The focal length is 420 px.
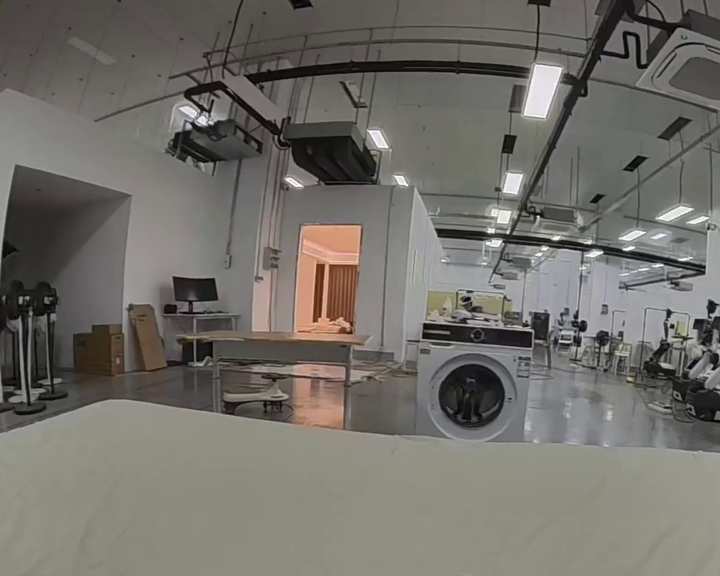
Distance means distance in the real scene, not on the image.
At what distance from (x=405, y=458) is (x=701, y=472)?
2.270 ft

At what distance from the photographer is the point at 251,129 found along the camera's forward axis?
687.6 cm

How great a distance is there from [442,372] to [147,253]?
505.4 centimetres

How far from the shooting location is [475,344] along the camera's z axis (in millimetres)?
2054

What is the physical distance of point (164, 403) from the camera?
144.27 inches

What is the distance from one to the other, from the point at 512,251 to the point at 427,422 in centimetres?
686.2

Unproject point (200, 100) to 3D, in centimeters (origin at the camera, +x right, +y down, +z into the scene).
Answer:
(-241.9, -282.6, 584.1)

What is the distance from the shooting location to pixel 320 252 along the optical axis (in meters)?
8.364

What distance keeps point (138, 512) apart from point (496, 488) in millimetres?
610

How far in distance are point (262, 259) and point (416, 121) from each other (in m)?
4.490

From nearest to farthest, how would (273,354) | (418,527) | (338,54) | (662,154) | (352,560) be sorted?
(352,560) → (418,527) → (273,354) → (338,54) → (662,154)

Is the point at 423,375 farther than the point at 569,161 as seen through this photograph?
No

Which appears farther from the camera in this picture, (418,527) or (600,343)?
(600,343)

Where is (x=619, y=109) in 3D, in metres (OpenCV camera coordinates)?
(4.495, -3.662, 6.628)

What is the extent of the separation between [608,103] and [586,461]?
26.077 ft

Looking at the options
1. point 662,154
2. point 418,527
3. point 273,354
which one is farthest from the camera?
point 662,154

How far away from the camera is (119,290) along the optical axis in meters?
5.221

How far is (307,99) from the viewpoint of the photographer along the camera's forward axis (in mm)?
7145

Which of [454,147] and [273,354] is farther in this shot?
[454,147]

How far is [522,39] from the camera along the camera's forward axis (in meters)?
5.172

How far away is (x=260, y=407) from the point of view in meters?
3.577

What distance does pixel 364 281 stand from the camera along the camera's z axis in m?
7.291

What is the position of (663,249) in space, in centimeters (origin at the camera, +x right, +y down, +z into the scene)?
(610.6, -114.3, 727.4)
